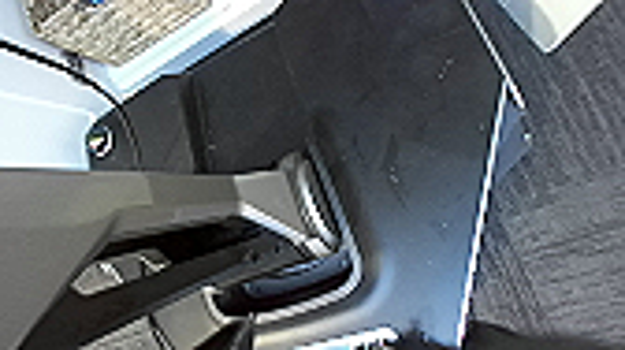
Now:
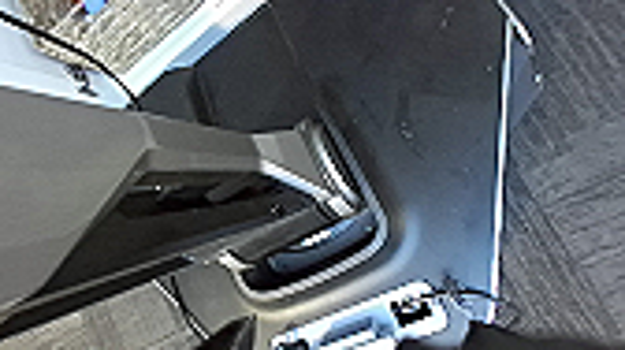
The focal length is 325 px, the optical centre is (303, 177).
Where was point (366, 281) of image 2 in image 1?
[336, 320]
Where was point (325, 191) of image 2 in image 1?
[303, 236]
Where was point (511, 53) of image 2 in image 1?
[503, 115]
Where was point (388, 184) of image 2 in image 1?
[369, 226]
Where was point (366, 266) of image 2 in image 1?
[337, 306]
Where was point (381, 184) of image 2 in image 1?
[361, 227]
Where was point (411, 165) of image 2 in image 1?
[393, 211]
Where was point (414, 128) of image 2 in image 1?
[401, 174]
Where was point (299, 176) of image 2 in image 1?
[279, 221]
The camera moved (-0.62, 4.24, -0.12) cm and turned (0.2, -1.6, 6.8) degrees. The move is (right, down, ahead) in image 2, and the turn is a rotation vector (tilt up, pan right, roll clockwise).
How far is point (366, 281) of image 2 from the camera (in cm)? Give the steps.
In image 1: (336, 320)
Lens distortion: small
Without the rotation = (336, 320) rotated by (-0.2, 1.6, -6.8) degrees = (362, 316)
Shift in y = 316 - 281 = 35 px
Pixels from centre = 316 - 177 = 139 px
Depth = (focal length * move down - pixels from centre * move ahead) / shift = (325 * 4.24 - 139 * (-0.12)) / 35 = (1378 - (-16.68)) / 35 = 1394.68 / 35 = 39.8 cm
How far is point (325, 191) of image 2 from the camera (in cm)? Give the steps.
In image 1: (303, 236)
Lens distortion: small
Without the rotation = (303, 236) rotated by (-0.2, 1.6, -6.8) degrees = (319, 236)
Shift in y = 236 - 191 = 45 px
Pixels from centre = 236 - 177 = 59 px
Depth = (focal length * move down - pixels from centre * move ahead) / shift = (325 * 4.24 - 59 * (-0.12)) / 45 = (1378 - (-7.08)) / 45 = 1385.08 / 45 = 30.8 cm
